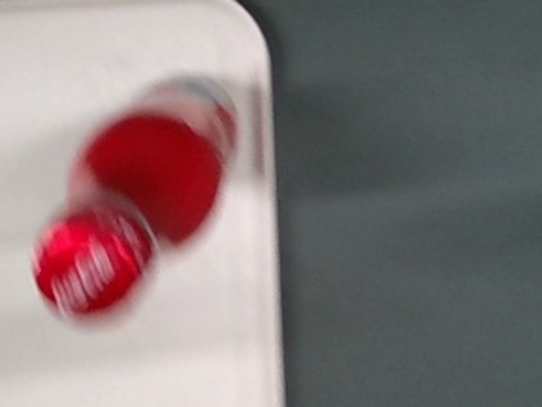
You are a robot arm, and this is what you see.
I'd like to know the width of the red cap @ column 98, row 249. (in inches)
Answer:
1.3
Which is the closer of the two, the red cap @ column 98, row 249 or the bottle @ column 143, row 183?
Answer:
red cap
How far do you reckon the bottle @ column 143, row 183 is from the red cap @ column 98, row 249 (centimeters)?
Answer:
4.0
